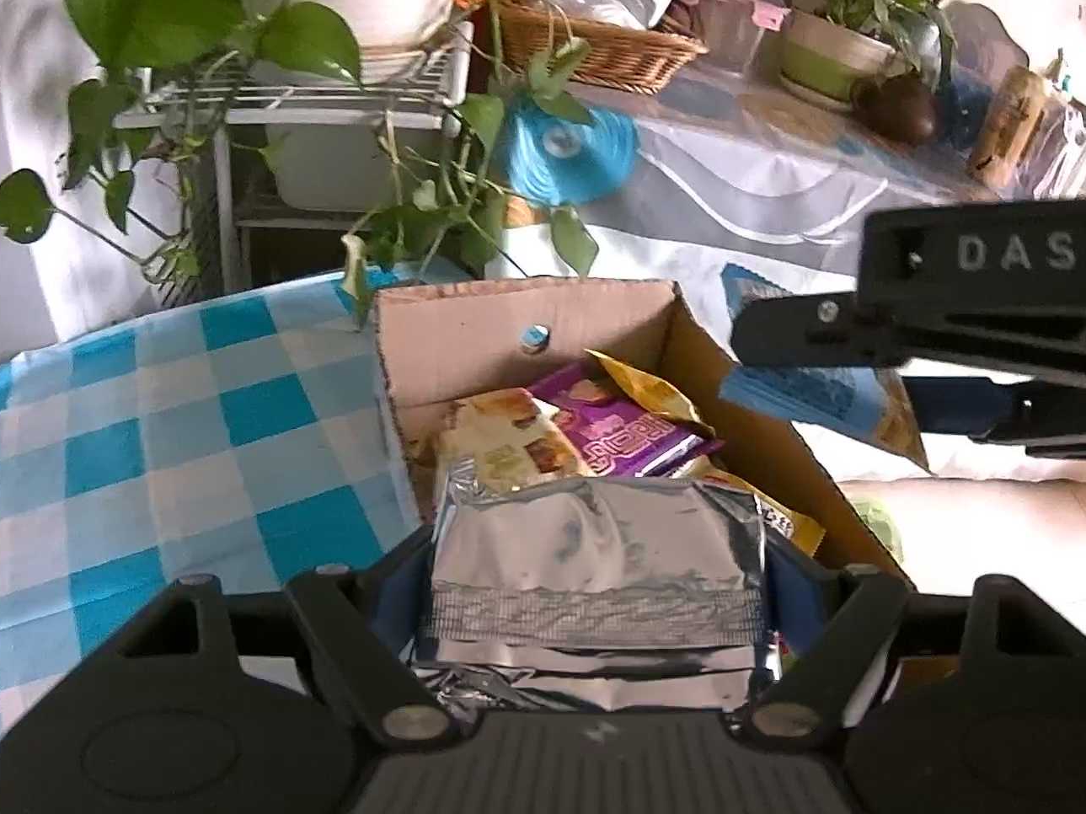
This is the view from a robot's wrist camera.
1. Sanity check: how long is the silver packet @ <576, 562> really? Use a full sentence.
A ruler laid along the silver packet @ <576, 562> would read about 0.066 m.
